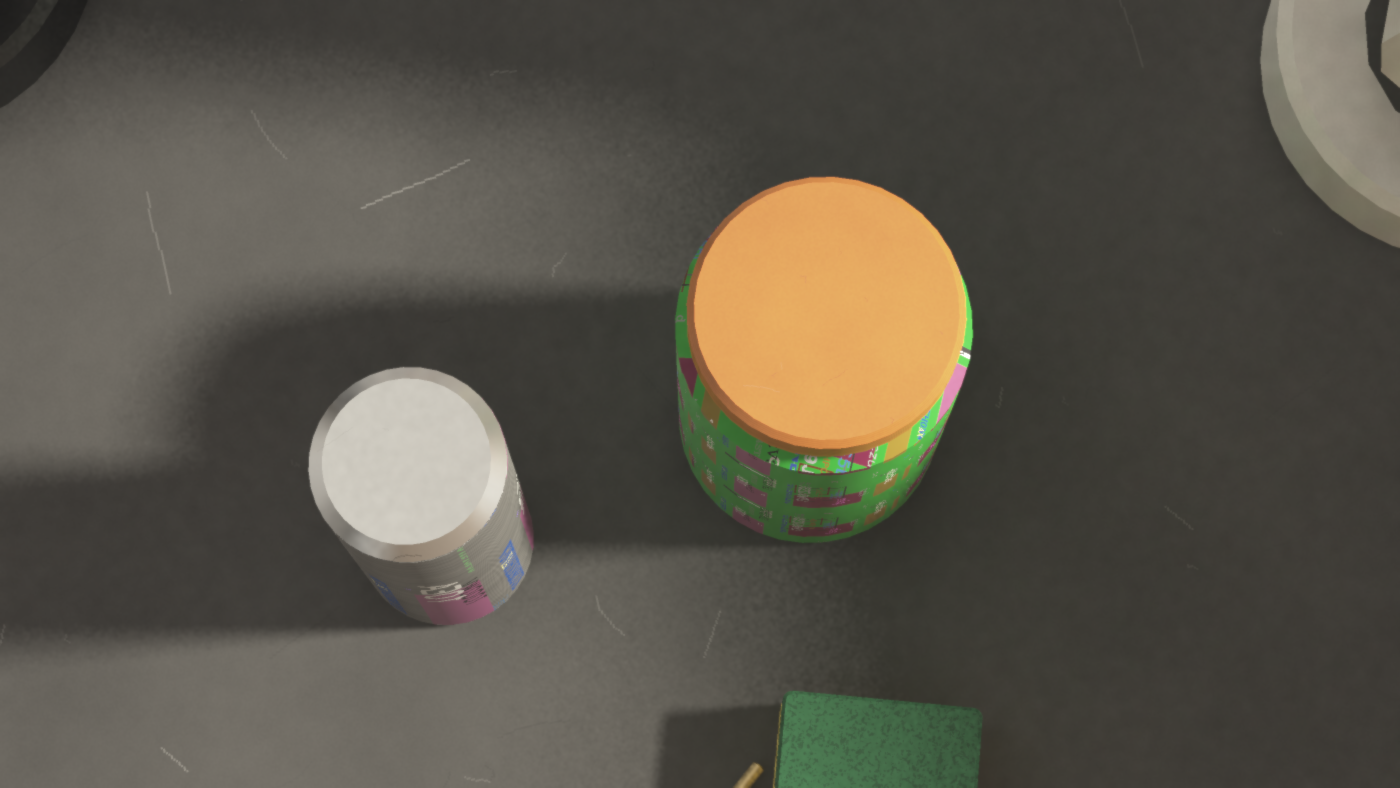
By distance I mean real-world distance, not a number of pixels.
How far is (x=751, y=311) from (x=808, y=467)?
0.05 meters

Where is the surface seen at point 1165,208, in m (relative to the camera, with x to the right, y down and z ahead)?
(0.147, -0.059, 0.944)

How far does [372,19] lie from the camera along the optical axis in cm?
95.8

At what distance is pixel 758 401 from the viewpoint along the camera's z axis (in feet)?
2.58

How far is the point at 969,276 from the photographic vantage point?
0.94 meters

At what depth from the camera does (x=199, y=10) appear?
3.144 feet

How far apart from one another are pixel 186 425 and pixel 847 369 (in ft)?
0.81

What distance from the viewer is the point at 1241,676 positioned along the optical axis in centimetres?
91.3

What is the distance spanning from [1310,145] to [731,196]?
181 millimetres

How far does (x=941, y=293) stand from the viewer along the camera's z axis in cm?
79.1

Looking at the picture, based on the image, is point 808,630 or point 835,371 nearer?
point 835,371

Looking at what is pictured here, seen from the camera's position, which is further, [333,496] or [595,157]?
[595,157]

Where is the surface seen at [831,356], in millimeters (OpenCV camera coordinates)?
(35, -10, 787)

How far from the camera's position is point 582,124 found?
3.117 feet

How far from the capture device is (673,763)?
35.74 inches

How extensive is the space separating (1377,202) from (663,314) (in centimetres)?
22.3
